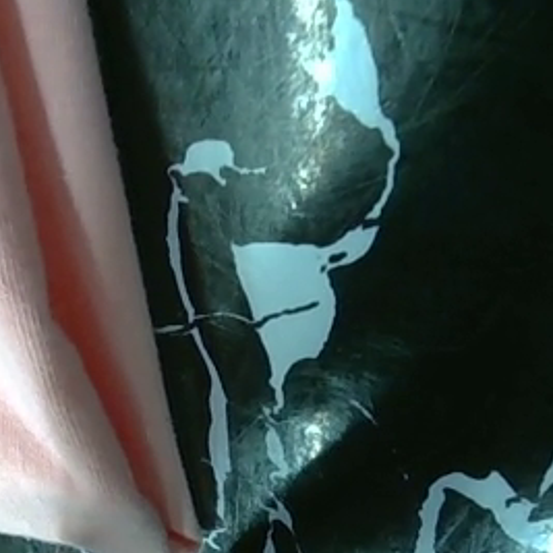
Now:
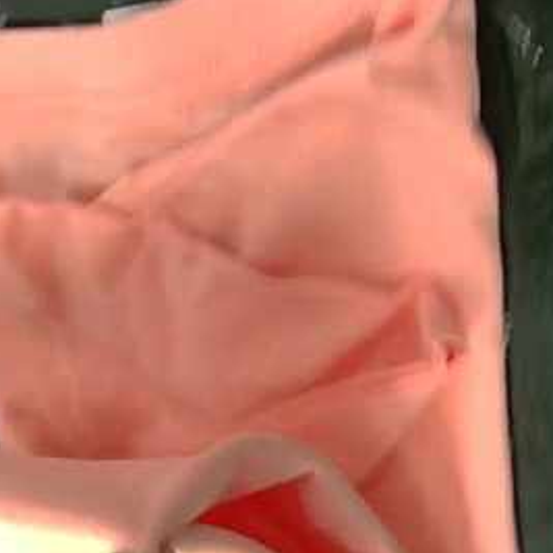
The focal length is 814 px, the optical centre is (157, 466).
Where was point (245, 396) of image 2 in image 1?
out of view
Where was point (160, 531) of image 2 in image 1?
moved
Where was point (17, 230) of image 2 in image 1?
out of view
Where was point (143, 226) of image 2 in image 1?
out of view
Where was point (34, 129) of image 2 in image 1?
out of view
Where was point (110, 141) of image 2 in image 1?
out of view
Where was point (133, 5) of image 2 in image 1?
out of view
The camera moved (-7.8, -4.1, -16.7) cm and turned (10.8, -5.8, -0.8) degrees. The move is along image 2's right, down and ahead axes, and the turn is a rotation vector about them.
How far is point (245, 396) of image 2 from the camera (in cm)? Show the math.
In image 1: out of view, so can't triangulate
Estimated depth ≈ 26.0 cm
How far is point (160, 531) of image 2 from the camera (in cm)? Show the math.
In image 1: it moved, so can't triangulate
Estimated depth ≈ 14.5 cm
